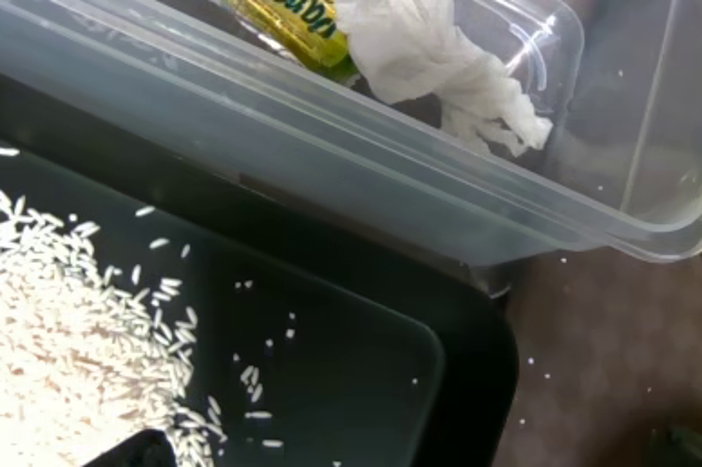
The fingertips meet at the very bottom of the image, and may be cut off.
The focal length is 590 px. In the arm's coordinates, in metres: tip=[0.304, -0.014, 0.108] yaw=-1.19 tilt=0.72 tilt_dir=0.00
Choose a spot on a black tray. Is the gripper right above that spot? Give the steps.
Black tray: pixel (395, 324)
Going straight down, the gripper lands at: (299, 412)
Gap right in the image ~ 0.034 m
Gap up in the image ~ 0.031 m
Image right, in the arm's axes = (cos(yaw), sin(yaw)) = (cos(-1.19), sin(-1.19)) = (0.372, -0.928)
Image up, in the arm's axes = (-sin(yaw), cos(yaw)) = (0.928, 0.372)
Move = gap right * image right + gap up * image up = 0.034 * (0.372, -0.928) + 0.031 * (0.928, 0.372) = (0.041, -0.020) m
New position = tip + move = (0.304, -0.014) + (0.041, -0.020) = (0.345, -0.034) m
Length of the move = sqrt(0.041**2 + (-0.020)**2) = 0.046 m
Lined up (within 0.02 m)? 0.046 >= 0.02, so no
